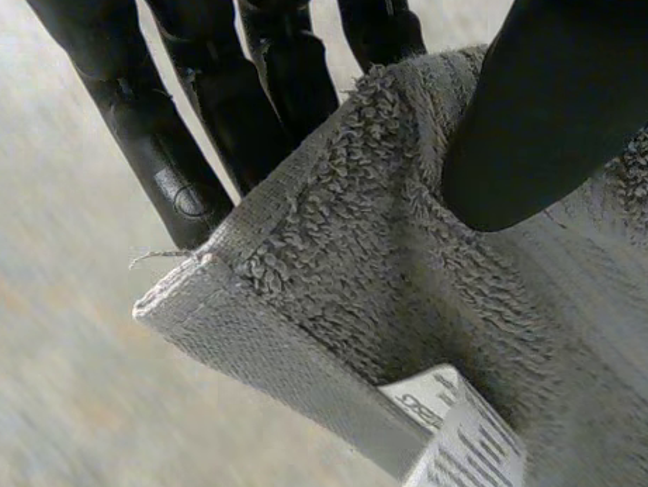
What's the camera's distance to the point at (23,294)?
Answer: 0.627 m
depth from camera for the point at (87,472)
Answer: 0.621 m
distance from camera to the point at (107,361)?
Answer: 0.631 m
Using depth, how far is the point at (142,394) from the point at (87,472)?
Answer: 0.102 m
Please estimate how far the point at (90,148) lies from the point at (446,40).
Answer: 0.448 m
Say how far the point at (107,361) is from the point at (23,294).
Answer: 0.117 m
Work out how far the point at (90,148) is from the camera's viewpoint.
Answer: 0.644 m
